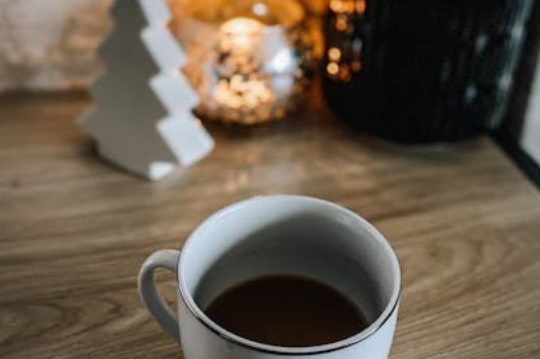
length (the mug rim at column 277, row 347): 88 mm.
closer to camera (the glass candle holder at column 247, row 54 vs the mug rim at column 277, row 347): The mug rim.
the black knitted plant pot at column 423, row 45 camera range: 549 mm.
